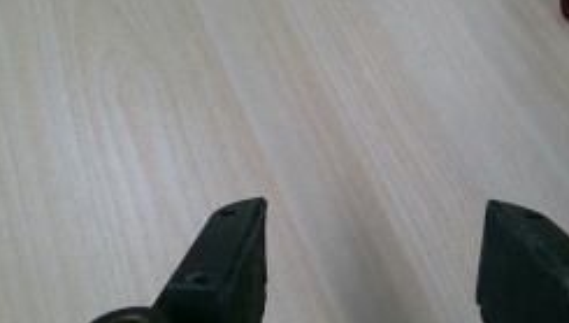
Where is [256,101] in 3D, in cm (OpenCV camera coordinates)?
(-0.9, -2.1, 18.0)

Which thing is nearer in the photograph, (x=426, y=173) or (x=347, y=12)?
(x=426, y=173)

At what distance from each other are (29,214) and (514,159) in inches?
6.48

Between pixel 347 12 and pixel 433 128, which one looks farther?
pixel 347 12

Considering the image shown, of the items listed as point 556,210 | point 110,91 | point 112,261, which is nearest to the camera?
point 556,210

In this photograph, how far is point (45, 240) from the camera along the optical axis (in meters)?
0.18

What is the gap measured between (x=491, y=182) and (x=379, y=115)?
0.139 ft

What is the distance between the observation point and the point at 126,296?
0.539 ft

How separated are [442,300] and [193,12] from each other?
0.448 feet

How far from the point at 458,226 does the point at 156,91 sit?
0.12 metres

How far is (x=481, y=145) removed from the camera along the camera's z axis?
160mm

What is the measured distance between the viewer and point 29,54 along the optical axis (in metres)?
0.20

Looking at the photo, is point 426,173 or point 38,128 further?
point 38,128

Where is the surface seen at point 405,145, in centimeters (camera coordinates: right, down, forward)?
(4.0, -0.5, 16.4)

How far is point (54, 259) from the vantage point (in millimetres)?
173

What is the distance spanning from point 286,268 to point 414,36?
9.2 cm

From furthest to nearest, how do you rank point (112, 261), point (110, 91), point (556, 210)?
point (110, 91), point (112, 261), point (556, 210)

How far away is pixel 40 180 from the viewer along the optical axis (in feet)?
0.61

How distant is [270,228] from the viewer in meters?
0.16

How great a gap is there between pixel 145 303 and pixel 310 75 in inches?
3.70

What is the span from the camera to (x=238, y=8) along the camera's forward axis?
0.638ft

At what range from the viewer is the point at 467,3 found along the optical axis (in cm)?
17.8

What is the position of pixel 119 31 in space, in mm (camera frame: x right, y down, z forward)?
(-62, -49, 201)
